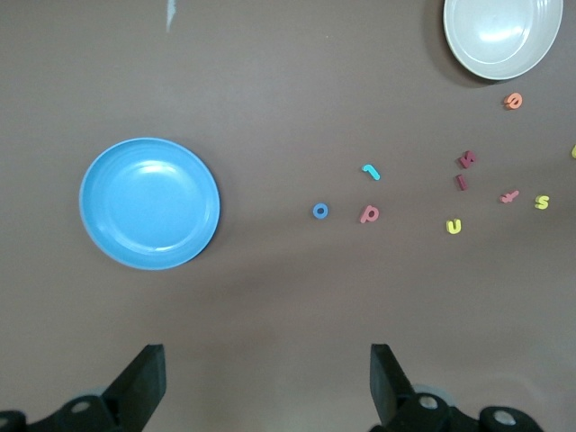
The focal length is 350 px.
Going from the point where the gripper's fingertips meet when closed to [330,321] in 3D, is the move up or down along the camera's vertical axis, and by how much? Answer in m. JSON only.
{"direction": "down", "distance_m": 0.118}

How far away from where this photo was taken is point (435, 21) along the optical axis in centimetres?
54.2

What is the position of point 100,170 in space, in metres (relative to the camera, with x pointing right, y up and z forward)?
(-0.276, 0.071, 0.502)

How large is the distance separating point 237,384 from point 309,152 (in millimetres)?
421

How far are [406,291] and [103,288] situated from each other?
511 mm

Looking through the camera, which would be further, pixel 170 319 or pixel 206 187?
pixel 170 319

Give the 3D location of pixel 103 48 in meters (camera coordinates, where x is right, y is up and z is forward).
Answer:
(-0.264, 0.242, 0.486)

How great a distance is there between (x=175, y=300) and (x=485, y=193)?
0.564 metres

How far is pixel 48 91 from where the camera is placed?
48.6 centimetres

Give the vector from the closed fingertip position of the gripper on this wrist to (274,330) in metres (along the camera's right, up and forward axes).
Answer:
(-0.017, -0.130, 0.439)

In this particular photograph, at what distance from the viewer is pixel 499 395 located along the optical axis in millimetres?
699

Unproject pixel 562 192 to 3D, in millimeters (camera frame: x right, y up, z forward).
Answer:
(499, 51, 633)

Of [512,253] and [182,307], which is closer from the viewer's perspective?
[182,307]

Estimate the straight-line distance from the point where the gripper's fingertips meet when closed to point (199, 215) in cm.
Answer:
40.3

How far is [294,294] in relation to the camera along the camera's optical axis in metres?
0.596

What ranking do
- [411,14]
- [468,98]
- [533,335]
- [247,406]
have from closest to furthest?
[411,14] < [468,98] < [247,406] < [533,335]

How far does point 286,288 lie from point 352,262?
0.121m

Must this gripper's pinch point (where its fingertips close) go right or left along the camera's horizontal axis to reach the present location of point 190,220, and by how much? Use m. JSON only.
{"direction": "left", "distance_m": 0.146}

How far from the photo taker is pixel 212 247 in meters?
0.561

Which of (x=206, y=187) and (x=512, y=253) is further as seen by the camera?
(x=512, y=253)

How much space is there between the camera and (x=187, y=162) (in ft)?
1.701

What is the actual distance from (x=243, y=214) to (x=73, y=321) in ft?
1.054

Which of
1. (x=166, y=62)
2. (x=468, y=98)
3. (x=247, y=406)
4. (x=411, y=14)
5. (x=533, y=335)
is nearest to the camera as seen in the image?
(x=166, y=62)

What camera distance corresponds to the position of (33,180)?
1.657 feet

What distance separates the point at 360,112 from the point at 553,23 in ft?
1.107

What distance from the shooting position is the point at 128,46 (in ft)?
1.607

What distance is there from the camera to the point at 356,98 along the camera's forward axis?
1.800ft
